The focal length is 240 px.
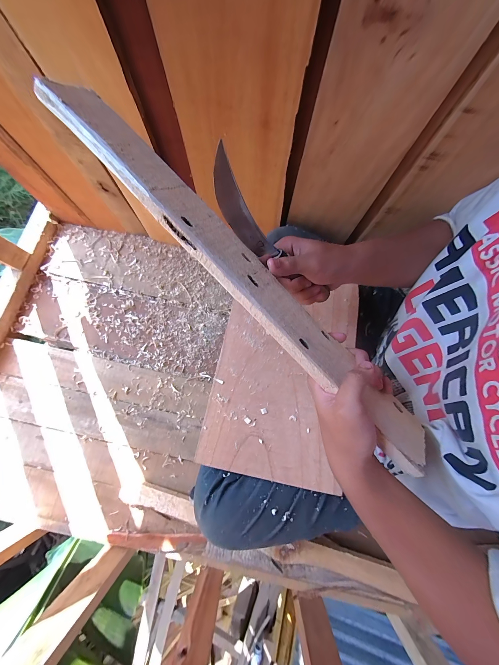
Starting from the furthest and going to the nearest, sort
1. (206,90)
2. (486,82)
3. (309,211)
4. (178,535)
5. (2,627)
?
(2,627), (178,535), (309,211), (206,90), (486,82)

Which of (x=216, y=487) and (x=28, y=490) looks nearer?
(x=216, y=487)

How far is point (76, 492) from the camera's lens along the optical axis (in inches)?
21.18

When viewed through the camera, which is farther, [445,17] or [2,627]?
[2,627]

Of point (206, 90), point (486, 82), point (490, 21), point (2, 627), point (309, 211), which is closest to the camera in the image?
point (490, 21)

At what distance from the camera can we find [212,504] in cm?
33.6

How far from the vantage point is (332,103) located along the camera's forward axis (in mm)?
279

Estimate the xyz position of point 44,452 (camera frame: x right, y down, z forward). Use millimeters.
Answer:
(-470, 274, 558)

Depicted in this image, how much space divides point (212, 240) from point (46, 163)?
48.4 centimetres

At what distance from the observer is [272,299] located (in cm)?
24.2

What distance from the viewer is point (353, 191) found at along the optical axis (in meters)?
0.388

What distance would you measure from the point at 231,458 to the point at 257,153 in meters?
0.438

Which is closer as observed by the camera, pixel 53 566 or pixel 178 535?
pixel 178 535

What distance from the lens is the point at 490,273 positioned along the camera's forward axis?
9.23 inches

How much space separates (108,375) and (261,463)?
0.445 m

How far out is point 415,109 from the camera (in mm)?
272

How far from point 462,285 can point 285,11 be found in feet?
1.013

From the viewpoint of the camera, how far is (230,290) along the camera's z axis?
0.757 ft

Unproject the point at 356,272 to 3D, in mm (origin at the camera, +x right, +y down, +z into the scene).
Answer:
(128, -72, 293)

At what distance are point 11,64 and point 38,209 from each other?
388mm

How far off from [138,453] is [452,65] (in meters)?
0.766

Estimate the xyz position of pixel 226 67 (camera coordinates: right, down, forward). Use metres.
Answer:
(-0.025, -0.297, 0.273)

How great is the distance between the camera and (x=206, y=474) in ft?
1.209
